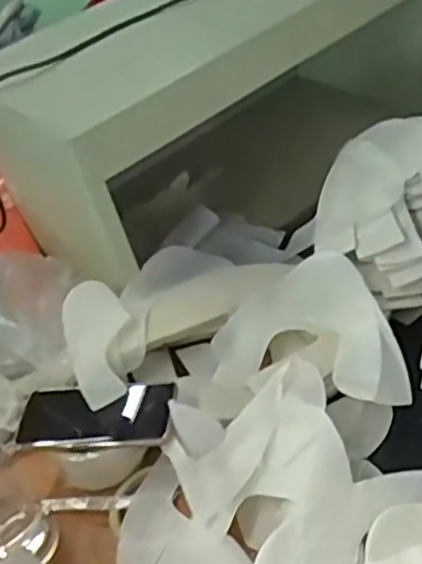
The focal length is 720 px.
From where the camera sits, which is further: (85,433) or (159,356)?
(159,356)

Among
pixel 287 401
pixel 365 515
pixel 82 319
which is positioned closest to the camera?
pixel 365 515

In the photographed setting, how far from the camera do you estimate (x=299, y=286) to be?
0.79m

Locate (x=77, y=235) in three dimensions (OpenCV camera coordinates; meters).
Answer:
(-0.164, -0.057, 0.909)

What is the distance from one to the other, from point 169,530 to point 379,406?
238mm

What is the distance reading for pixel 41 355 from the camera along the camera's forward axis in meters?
0.81

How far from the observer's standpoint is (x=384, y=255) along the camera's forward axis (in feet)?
2.52

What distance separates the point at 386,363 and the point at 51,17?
1.19m

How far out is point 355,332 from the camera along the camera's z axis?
0.74 m

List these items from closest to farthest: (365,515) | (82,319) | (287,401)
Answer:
1. (365,515)
2. (287,401)
3. (82,319)

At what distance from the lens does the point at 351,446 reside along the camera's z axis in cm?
69.2

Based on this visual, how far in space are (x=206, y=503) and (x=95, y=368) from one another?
0.628ft

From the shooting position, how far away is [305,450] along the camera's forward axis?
669mm

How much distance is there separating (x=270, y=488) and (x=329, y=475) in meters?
0.06

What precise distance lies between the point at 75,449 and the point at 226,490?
15.5 cm

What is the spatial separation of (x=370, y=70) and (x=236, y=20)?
9.59 inches

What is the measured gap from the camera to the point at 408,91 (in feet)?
3.58

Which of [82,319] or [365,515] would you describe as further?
[82,319]

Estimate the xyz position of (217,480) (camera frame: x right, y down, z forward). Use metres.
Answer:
(0.007, 0.192, 0.694)

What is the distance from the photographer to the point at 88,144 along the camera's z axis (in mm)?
762

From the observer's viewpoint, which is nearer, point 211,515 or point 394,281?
point 211,515

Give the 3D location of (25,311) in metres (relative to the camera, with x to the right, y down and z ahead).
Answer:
(-0.219, 0.035, 0.874)

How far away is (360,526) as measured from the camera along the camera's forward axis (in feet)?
2.05
